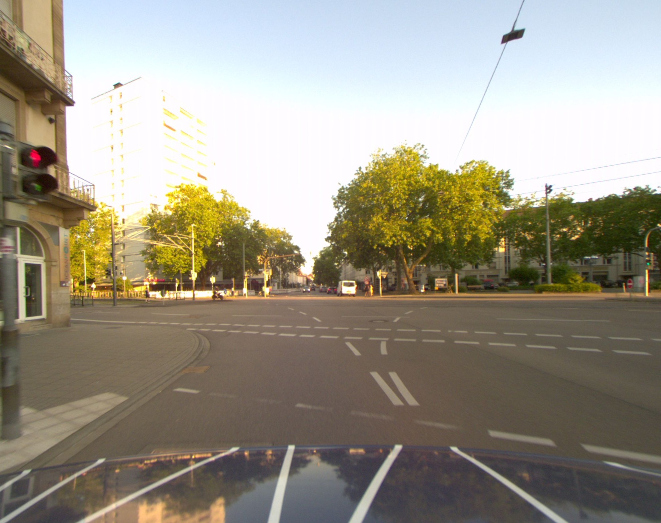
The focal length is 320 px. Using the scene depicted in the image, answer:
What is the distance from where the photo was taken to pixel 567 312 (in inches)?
596

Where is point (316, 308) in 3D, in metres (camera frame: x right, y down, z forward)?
(-1.02, 2.98, 19.64)

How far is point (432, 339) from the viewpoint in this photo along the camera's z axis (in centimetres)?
911

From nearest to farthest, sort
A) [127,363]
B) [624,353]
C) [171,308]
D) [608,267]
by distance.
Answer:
[127,363]
[624,353]
[171,308]
[608,267]

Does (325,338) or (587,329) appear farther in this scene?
(587,329)

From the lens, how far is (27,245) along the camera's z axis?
9.45m

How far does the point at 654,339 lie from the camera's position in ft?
29.8

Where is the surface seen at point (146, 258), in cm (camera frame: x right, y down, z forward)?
(-3882, -66, 6210)

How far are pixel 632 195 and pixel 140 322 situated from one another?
77.9m

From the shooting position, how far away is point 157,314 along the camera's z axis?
1824cm

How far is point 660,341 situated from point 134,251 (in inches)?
2913

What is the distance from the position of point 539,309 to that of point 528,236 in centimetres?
6531

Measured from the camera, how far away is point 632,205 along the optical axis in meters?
57.9

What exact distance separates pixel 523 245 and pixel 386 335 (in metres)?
70.6

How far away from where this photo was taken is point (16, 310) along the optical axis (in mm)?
10389

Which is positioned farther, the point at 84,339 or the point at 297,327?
the point at 297,327

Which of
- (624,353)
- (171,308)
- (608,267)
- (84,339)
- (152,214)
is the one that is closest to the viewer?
(624,353)

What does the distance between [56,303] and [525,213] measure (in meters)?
73.8

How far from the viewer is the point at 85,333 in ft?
32.9

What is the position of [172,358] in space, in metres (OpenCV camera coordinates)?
(-3.79, 2.29, 6.95)

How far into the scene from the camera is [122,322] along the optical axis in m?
14.9

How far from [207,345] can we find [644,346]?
35.7 ft

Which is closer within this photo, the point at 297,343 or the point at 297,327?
the point at 297,343
